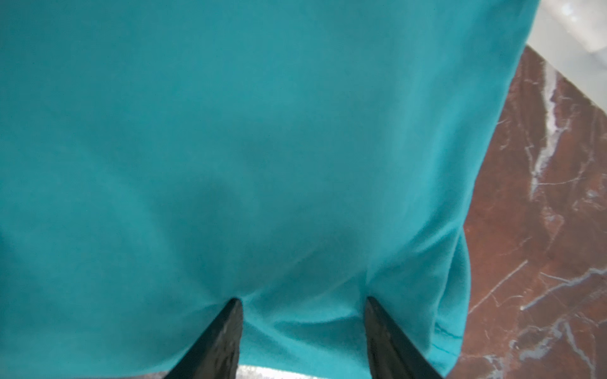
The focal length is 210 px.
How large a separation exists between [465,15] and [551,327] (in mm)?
178

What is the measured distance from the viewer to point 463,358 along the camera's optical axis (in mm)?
124

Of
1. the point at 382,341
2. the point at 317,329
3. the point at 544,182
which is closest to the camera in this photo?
the point at 382,341

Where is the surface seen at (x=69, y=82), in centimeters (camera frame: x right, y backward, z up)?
(-8.7, -7.9, 3.7)

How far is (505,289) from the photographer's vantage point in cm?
12.3

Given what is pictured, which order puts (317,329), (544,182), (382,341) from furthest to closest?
(544,182)
(317,329)
(382,341)

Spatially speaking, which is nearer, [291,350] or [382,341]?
[382,341]

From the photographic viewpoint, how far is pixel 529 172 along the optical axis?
0.380 feet

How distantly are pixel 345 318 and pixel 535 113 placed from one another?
0.14 m

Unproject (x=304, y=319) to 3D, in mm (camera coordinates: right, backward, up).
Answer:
(1, -96, -55)

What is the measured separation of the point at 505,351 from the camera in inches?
5.07

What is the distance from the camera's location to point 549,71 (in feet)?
0.36

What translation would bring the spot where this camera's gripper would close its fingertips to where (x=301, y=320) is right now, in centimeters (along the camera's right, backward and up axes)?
(0.0, -0.2, -0.5)

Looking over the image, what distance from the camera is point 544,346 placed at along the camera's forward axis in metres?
0.13

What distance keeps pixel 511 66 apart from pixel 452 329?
11.3 centimetres

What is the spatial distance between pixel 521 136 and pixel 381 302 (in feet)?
0.36

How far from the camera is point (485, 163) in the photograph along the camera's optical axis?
111 mm

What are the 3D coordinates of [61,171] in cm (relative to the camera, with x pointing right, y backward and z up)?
(-9.1, -8.1, 0.6)

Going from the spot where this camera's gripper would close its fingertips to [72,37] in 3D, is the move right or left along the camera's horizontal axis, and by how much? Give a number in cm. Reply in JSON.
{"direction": "left", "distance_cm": 8.3}

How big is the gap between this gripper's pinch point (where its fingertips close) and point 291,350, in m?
0.02

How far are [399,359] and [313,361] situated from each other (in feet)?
0.17

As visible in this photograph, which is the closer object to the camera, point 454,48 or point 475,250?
point 454,48

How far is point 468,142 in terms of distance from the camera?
0.300 ft

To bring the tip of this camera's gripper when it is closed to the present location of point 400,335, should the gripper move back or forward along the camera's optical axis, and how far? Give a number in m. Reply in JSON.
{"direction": "back", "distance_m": 0.024}

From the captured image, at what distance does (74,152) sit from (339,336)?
130mm

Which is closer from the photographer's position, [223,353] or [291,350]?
[223,353]

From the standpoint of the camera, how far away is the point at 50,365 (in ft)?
0.28
